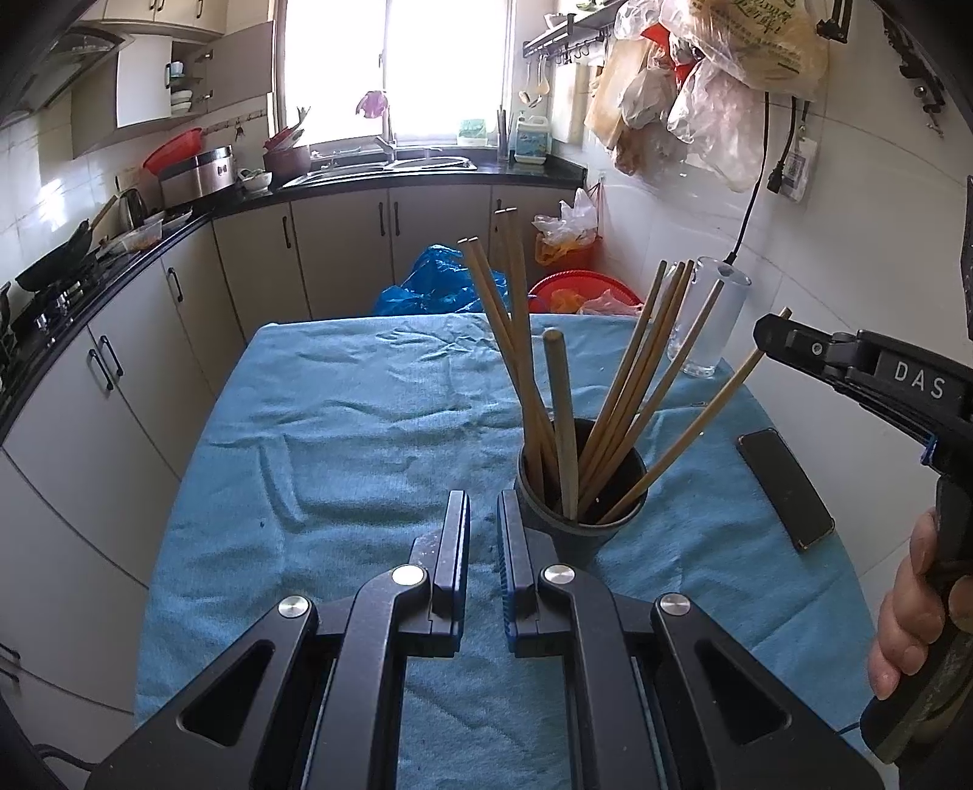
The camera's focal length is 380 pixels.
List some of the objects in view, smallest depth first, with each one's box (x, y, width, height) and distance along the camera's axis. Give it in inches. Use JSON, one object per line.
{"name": "wooden chopstick", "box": [598, 307, 194, 217], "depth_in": 7.0}
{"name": "wooden chopstick", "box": [494, 208, 52, 293], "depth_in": 7.0}
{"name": "black cup", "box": [514, 418, 133, 150], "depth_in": 8.2}
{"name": "wooden chopstick", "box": [581, 263, 110, 227], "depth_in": 8.7}
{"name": "wooden chopstick", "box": [579, 260, 89, 209], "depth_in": 8.9}
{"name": "wooden chopstick", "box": [579, 281, 145, 232], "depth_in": 9.0}
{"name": "black smartphone", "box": [737, 428, 98, 124], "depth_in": 12.9}
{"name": "clear glass pitcher", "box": [667, 257, 85, 120], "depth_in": 18.0}
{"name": "blue plastic bag", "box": [373, 245, 135, 71], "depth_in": 32.9}
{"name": "white plastic bag", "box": [578, 289, 63, 28], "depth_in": 34.7}
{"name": "white plastic bag", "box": [533, 188, 65, 59], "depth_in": 41.4}
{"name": "stainless steel sink", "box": [386, 156, 90, 16], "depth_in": 51.0}

